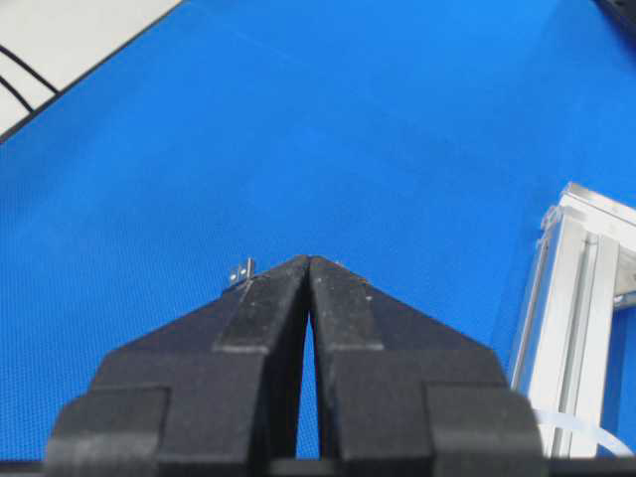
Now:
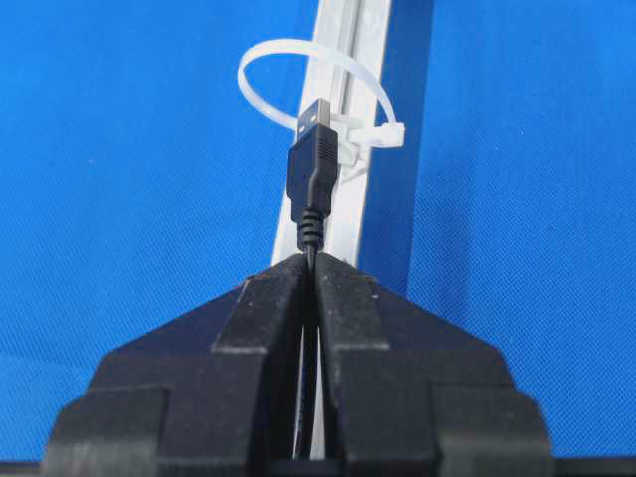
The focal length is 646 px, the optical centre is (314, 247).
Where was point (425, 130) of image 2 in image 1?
out of view
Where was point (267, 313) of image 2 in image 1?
on the gripper
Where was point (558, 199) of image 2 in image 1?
out of view
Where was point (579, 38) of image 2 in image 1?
out of view
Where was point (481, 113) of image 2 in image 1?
out of view
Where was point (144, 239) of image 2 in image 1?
out of view
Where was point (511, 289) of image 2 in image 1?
out of view
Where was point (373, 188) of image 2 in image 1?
out of view
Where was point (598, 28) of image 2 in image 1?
out of view
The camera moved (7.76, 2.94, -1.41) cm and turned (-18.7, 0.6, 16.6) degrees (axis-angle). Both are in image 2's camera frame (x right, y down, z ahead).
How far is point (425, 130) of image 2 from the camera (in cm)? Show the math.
Same point in image 1: out of view, so can't triangulate
Estimated depth ≈ 27.6 cm
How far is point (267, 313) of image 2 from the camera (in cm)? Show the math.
Same point in image 1: it moves with the camera, so can't triangulate
Estimated depth ≈ 10.4 cm
